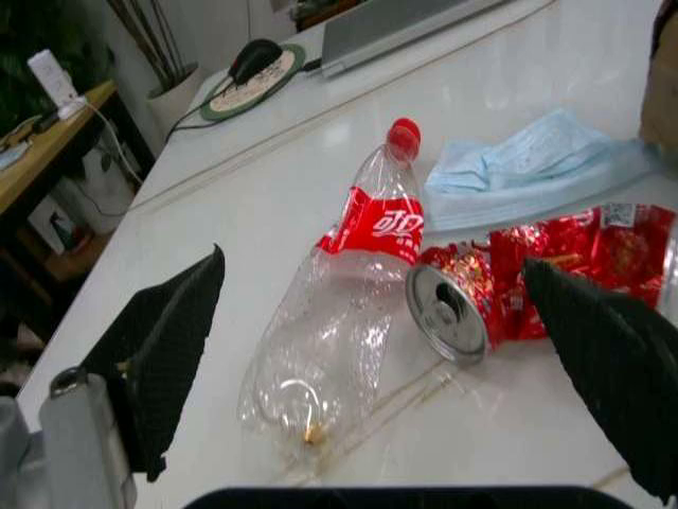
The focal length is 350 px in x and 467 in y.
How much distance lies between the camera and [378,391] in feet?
0.696

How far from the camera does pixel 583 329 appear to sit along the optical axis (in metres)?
0.091

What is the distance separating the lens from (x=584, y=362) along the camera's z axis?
0.091 m

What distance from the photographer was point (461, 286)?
0.173 m

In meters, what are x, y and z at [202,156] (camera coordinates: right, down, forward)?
(-0.206, -0.115, 0.524)

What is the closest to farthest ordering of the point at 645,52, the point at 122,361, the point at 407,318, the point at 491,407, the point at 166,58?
the point at 122,361 < the point at 491,407 < the point at 407,318 < the point at 645,52 < the point at 166,58

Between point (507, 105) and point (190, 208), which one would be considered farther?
point (190, 208)

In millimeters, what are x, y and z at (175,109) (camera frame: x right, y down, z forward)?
(-963, -652, 2024)

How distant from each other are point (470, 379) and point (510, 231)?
67 millimetres

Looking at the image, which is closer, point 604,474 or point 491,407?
point 604,474

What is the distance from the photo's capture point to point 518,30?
0.411 meters

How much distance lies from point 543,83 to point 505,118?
0.054m

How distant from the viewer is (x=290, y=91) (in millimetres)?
551

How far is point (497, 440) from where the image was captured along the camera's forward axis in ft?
0.574

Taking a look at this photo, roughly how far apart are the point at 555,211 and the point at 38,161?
1.335 m

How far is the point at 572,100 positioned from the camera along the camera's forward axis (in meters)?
0.306

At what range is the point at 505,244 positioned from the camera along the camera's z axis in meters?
0.176

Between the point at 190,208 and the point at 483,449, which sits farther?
the point at 190,208

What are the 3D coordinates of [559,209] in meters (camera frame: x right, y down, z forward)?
(0.160, -0.025, 0.245)

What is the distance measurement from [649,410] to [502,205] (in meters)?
0.206

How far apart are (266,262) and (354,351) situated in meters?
0.125

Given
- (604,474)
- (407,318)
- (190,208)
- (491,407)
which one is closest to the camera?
(604,474)

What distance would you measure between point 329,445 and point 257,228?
0.668 feet
